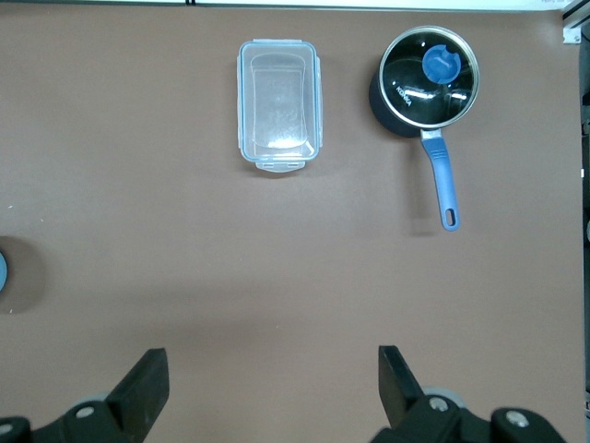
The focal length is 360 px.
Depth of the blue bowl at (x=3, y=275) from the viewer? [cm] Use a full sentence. The z-distance from the camera to the blue bowl at (x=3, y=275) is 61.2 cm.
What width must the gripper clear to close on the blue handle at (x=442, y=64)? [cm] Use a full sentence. In reality, the blue handle at (x=442, y=64) is 6.2 cm wide.
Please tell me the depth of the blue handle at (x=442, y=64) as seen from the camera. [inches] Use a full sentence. In this image, the depth of the blue handle at (x=442, y=64) is roughly 23.4 in.
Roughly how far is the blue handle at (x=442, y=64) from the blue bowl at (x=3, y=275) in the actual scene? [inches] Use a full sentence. The distance of the blue handle at (x=442, y=64) from the blue bowl at (x=3, y=275) is about 32.8 in.
